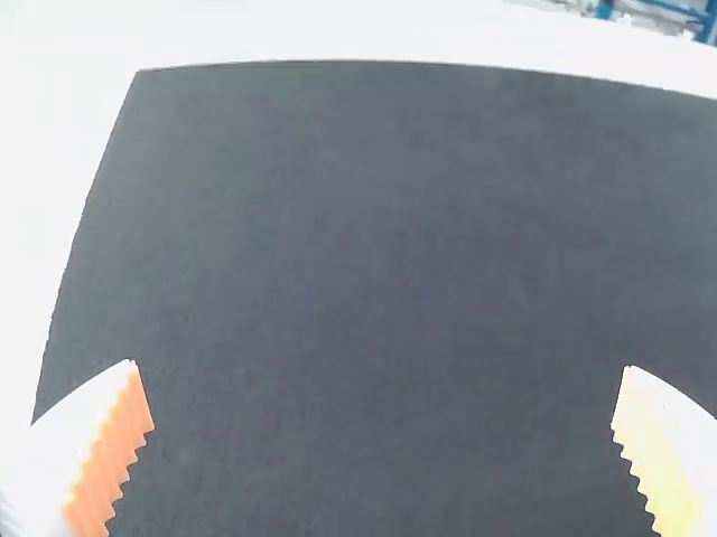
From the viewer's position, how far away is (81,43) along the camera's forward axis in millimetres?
742

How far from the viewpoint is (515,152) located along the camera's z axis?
0.63 m

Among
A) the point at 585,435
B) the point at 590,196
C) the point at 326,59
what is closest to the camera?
the point at 585,435

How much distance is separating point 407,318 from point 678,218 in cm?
33.6

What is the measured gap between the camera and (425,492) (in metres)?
0.38

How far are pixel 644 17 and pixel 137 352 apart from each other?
10.246ft

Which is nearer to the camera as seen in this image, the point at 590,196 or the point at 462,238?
the point at 462,238

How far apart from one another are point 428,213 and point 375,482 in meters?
0.26

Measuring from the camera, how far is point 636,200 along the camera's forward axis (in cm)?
60.4

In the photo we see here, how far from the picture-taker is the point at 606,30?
0.92m

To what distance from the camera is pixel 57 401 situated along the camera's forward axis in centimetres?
38.7

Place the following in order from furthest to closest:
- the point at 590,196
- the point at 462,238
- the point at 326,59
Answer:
the point at 326,59 → the point at 590,196 → the point at 462,238

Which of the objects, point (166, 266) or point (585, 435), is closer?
point (585, 435)

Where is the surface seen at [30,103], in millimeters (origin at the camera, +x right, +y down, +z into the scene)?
(-457, -227, 635)

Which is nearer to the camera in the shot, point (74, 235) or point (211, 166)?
point (74, 235)

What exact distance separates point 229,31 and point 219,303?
0.48 m

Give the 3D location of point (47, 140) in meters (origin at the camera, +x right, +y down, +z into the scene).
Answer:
(-0.385, -0.159, 0.585)

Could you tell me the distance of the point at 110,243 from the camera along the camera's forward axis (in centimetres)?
49.1

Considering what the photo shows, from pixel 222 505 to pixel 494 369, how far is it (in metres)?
0.22

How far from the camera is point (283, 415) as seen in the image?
40.9cm

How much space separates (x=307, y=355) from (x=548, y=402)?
18.0cm

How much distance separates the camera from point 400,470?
15.43 inches

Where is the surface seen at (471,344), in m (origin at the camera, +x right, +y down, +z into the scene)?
(0.064, 0.049, 0.463)
